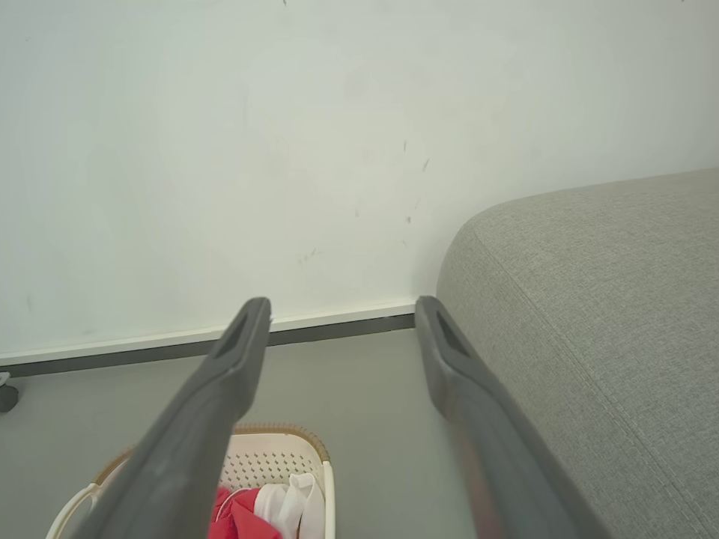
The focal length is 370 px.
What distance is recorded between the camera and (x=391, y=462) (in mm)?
536

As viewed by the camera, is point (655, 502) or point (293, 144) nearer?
point (655, 502)

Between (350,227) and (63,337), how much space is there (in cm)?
65.7

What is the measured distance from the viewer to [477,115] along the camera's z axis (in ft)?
1.946

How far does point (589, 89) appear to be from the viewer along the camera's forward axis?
1.911ft

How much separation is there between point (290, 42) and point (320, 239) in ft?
0.992

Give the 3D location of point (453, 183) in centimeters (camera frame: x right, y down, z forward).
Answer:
(16.1, -14.7, 64.4)

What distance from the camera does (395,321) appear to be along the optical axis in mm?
775

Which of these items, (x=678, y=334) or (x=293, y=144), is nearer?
(x=678, y=334)

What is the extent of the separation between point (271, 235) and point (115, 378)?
487 millimetres

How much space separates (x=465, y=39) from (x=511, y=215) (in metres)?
0.273

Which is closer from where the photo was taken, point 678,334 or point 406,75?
point 678,334

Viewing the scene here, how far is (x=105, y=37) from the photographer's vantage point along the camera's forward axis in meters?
0.511

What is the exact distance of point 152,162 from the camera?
1.956 feet

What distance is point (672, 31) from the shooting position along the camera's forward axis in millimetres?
548

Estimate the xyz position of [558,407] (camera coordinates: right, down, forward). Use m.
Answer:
(0.157, 0.109, 0.280)

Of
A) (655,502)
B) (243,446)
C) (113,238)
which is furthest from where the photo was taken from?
(113,238)

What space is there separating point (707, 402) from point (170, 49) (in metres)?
0.686

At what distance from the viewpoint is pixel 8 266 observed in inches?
26.15

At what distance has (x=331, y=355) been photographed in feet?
2.451

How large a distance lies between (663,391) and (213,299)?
2.293ft

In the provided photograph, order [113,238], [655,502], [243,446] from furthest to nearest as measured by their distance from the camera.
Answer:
[113,238] > [243,446] > [655,502]

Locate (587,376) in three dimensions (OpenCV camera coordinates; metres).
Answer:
(0.170, 0.079, 0.266)
